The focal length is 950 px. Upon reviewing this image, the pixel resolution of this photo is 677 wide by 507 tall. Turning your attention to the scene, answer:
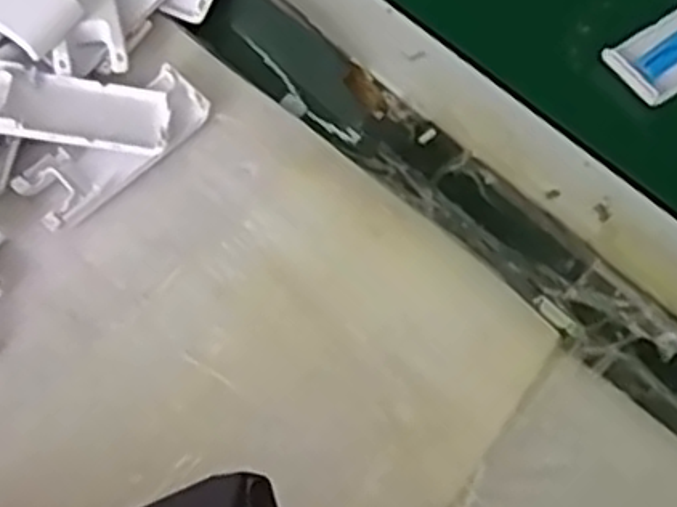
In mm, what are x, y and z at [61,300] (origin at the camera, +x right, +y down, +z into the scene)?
(-136, 23, 460)

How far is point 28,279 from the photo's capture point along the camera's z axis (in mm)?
466

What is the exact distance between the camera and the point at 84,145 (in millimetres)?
493

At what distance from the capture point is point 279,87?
1.710 ft

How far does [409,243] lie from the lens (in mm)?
457

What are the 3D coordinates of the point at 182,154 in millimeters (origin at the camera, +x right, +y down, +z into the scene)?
(-82, -51, 491)

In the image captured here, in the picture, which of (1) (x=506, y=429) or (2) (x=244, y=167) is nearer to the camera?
(1) (x=506, y=429)

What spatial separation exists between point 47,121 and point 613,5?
309 mm

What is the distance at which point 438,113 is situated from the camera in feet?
1.660

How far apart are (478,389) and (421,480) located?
0.163 ft

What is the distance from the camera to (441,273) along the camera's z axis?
1.485 feet

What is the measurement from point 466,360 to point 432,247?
0.188ft

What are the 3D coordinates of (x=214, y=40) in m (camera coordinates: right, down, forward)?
(-0.070, -0.120, 0.533)

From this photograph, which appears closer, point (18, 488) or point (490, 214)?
point (18, 488)

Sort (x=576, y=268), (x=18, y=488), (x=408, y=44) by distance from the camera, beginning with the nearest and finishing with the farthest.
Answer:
1. (x=18, y=488)
2. (x=576, y=268)
3. (x=408, y=44)

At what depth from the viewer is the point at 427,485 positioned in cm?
41.7

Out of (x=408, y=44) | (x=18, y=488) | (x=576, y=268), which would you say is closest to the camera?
(x=18, y=488)

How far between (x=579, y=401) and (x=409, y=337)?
81 millimetres

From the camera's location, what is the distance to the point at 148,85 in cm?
50.5

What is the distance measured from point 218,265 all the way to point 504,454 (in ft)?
0.523

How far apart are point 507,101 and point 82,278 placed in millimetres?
240

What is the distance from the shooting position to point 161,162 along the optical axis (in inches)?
19.24

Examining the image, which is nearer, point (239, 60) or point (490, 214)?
point (490, 214)
